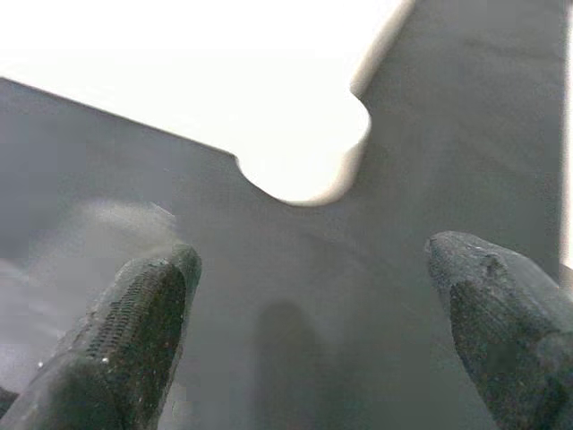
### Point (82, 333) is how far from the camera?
roughly 6.3 cm

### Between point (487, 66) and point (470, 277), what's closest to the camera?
point (470, 277)

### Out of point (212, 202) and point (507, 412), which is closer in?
point (507, 412)

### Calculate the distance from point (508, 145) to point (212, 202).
roughly 19.2 cm

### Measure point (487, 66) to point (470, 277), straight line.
roughly 26.0 cm

